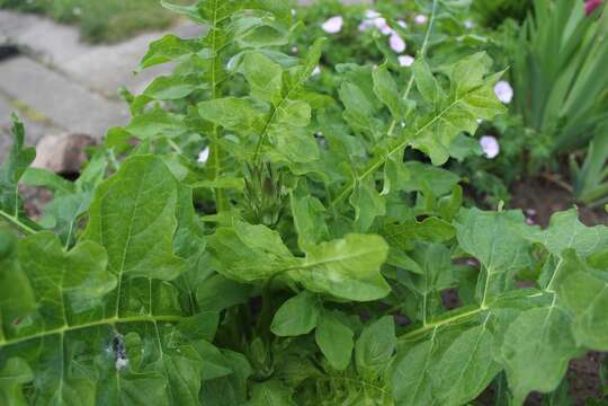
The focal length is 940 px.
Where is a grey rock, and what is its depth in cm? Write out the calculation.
Position in the image: (62, 152)
Endpoints: (32, 162), (94, 143)
Span in pixels = sqrt((94 - 32)^2 + (162 - 143)^2) = 65 px
Actual span: about 12.3 cm
Depth = focal length * actual span / span in pixels = 940 * 12.3 / 65 = 177.9 cm
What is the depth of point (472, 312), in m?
1.127
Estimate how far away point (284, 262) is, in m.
1.074
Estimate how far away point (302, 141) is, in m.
1.133
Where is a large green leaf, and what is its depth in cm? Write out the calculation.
Position in the image: (313, 270)
Endpoints: (209, 247), (385, 281)
Span in pixels = sqrt((385 - 209)^2 + (281 - 247)^2) = 179 px
Actual span: about 20.0 cm
Depth = focal length * actual span / span in pixels = 940 * 20.0 / 179 = 105.0 cm
